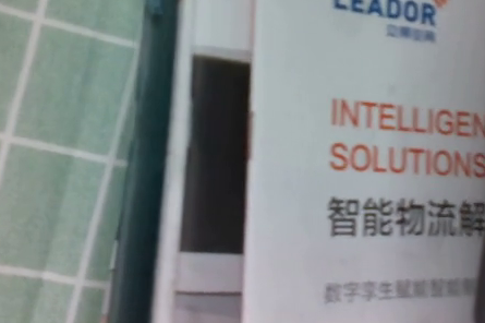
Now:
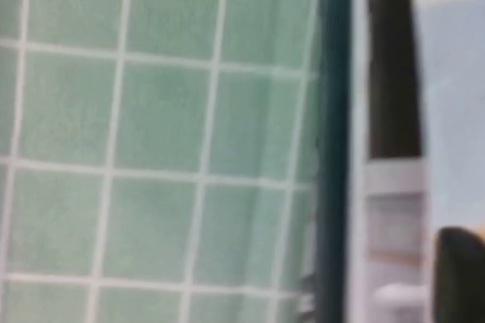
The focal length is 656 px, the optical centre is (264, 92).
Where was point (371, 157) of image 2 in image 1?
[182, 250]
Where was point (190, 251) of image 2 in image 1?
out of view
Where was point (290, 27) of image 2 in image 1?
[98, 108]
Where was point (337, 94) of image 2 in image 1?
[146, 181]
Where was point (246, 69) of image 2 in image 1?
[44, 148]
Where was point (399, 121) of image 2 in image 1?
[214, 212]
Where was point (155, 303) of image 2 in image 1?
out of view
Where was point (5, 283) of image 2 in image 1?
out of view
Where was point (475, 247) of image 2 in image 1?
on the gripper
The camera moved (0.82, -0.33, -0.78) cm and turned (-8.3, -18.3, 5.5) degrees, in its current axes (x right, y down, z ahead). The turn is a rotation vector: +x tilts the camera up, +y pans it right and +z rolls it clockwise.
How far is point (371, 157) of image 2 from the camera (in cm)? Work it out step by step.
Same point in image 1: (182, 250)
Lens distortion: small
With the camera's turn undone = (182, 250) rotated by (8.3, 18.3, -5.5) degrees = (404, 150)
Parallax in x = 404 - 371 = 33 px
Pixels from centre = 404 - 264 = 140 px
Depth = (focal length * move right - pixels from centre * move ahead) / parallax = (656 * 0.82 - 140 * (-0.78)) / 33 = (537.92 - (-109.2)) / 33 = 647.12 / 33 = 19.6 cm
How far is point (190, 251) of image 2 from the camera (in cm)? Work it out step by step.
Same point in image 1: out of view, so can't triangulate
Depth ~ 29.9 cm
